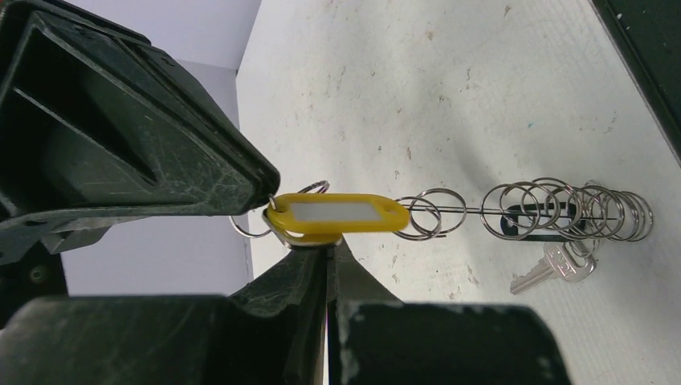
### Output the position of the yellow tag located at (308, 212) minus the position of the fingertips, along camera axes x right, y down, z forward, in centimetres.
(-0.4, -1.2, -3.9)

### How would the fingertips need to move, in centimetres along the camera axes x right, y down, z forward, to reach the silver key? Give x, y, z.
(12.7, 2.1, 4.1)

